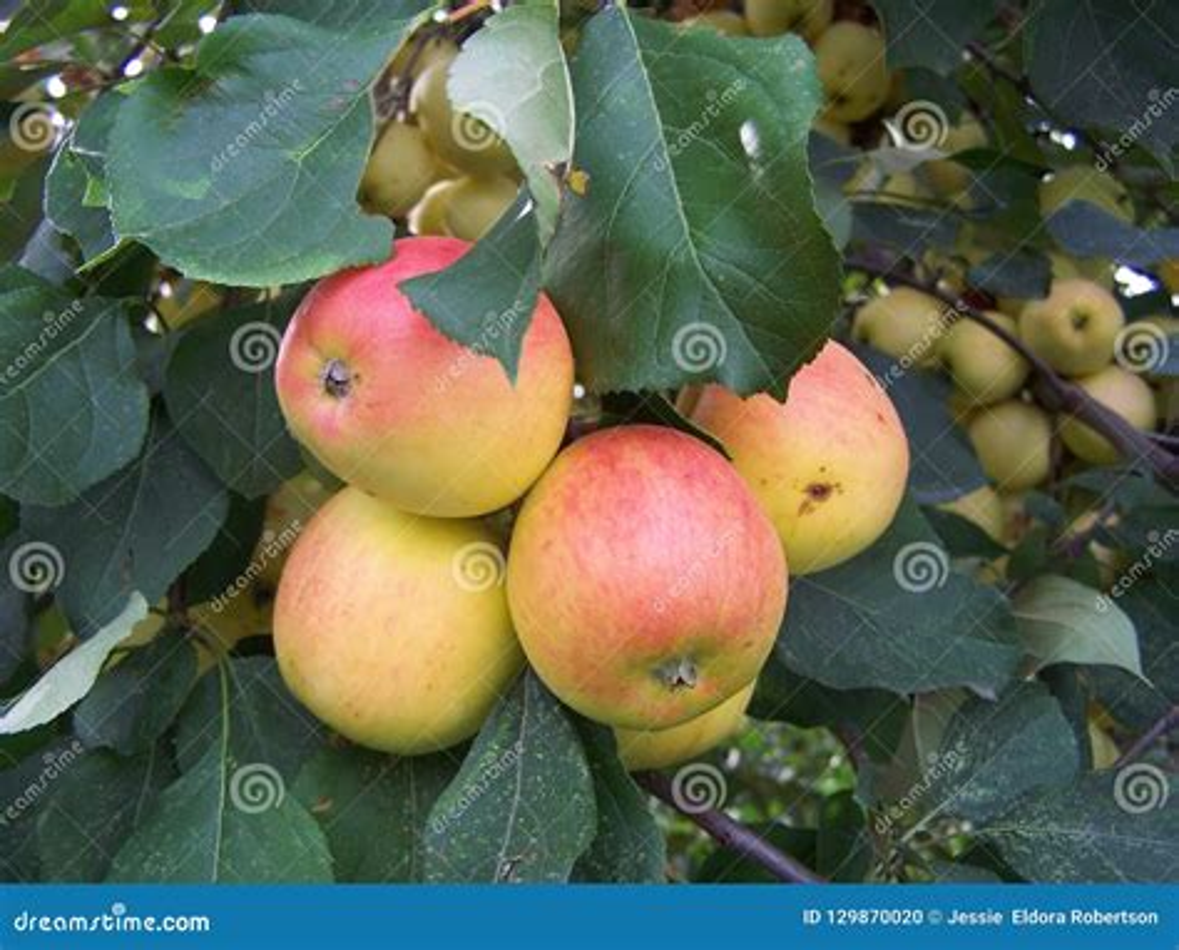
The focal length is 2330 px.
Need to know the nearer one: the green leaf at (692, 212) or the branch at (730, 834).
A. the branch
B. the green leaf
B
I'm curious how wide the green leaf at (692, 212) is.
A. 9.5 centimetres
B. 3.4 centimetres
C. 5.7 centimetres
C
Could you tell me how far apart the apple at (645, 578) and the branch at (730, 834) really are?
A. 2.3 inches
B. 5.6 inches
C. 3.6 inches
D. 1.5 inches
B
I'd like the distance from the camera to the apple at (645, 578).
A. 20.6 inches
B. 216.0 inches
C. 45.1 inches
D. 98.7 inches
A
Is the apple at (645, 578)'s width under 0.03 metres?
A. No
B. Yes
A
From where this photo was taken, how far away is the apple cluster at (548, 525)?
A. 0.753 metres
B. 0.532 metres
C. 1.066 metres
B
